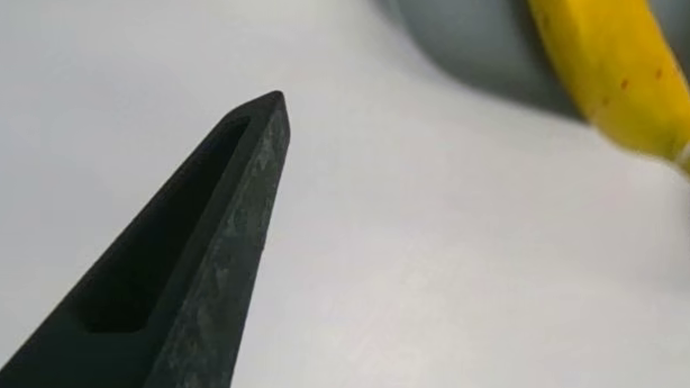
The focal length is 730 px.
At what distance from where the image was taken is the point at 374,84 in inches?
9.57

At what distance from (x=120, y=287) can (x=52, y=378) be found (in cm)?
1.4

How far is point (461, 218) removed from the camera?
0.263 m

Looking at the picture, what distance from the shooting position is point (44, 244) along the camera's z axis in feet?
0.754

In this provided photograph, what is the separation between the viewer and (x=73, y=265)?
0.234 metres

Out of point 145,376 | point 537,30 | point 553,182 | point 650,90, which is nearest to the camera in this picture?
point 145,376

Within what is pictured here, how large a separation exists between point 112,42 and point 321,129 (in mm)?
67

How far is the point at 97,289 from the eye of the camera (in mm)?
87

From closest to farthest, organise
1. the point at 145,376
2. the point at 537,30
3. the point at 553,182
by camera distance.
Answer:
the point at 145,376
the point at 537,30
the point at 553,182

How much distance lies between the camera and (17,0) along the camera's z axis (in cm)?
21.2

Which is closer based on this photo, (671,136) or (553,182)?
(671,136)

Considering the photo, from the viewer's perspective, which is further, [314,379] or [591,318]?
[591,318]

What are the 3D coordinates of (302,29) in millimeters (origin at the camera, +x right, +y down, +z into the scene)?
(-13, -52, 233)

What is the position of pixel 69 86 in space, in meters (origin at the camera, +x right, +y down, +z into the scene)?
(-0.077, -0.031, 0.221)

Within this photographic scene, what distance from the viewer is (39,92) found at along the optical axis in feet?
0.720

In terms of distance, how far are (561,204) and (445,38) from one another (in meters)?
0.081

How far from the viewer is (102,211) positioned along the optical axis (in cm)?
23.2

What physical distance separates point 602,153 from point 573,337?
7.6 cm

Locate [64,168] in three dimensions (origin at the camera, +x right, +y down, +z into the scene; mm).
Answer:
(-79, -8, 226)

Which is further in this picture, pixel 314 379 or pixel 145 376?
pixel 314 379

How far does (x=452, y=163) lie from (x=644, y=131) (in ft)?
0.223

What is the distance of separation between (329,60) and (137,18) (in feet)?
0.190

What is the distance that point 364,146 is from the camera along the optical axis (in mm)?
247
